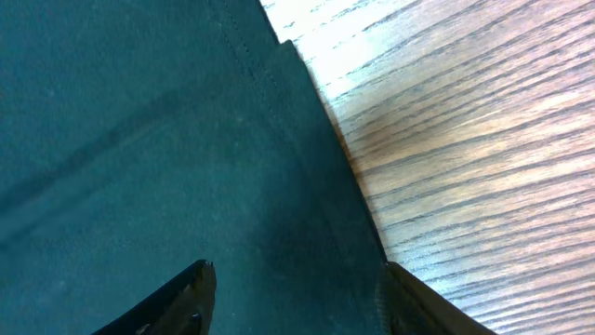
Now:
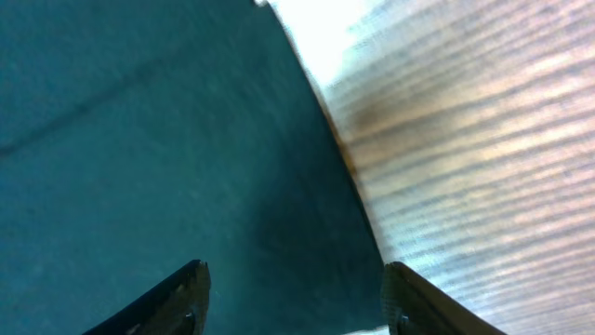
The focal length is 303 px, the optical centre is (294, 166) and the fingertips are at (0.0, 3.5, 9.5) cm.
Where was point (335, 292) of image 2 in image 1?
[348, 316]
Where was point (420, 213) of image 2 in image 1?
[433, 240]
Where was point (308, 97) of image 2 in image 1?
[326, 128]
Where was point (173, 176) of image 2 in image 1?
[196, 199]
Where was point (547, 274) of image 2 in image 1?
[560, 304]
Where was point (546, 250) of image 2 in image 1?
[559, 282]
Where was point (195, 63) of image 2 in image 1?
[221, 95]
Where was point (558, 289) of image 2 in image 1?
[571, 321]
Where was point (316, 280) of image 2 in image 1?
[330, 304]
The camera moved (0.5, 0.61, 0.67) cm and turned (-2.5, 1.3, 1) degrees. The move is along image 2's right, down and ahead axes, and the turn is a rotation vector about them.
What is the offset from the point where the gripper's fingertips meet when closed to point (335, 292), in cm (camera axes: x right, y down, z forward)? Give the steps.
In image 1: (348, 316)
Lens distortion: small
Corrected for the turn = (348, 316) rotated by (2.5, -1.3, -1) degrees = (342, 298)
Parallax in x = 342 - 335 = 7 px, too small to triangulate
Depth ≈ 15.1 cm
Right of the camera = (x - centre x) * depth / focal length = (335 - 294) * 15.1 / 303 = 2.0 cm
Down from the camera = (y - centre y) * depth / focal length = (292 - 166) * 15.1 / 303 = 6.3 cm
Offset = (right, down, depth) - fingertips = (2.0, 6.3, 15.1) - (0.0, 3.5, 9.5) = (2.0, 2.8, 5.6) cm
If I closed now, would that point be between the fingertips? no
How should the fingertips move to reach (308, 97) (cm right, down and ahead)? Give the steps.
In image 1: (326, 128)
Lens distortion: small
Corrected for the turn = (326, 128) rotated by (2.5, -1.3, -1) degrees = (318, 114)
Parallax in y = 114 - 97 = 17 px
Pixels from centre = 114 - 166 = -52 px
Depth = (focal length * move down - pixels from centre * move ahead) / parallax = (303 * 0.61 - (-52) * 0.67) / 17 = (184.83 - (-34.84)) / 17 = 219.67 / 17 = 12.9 cm
Right of the camera = (x - centre x) * depth / focal length = (308 - 294) * 12.9 / 303 = 0.6 cm
Down from the camera = (y - centre y) * depth / focal length = (97 - 166) * 12.9 / 303 = -2.9 cm
Offset = (right, down, depth) - fingertips = (0.6, -2.9, 12.9) - (0.0, 3.5, 9.5) = (0.6, -6.4, 3.4) cm
If I closed now, would that point be between the fingertips? no
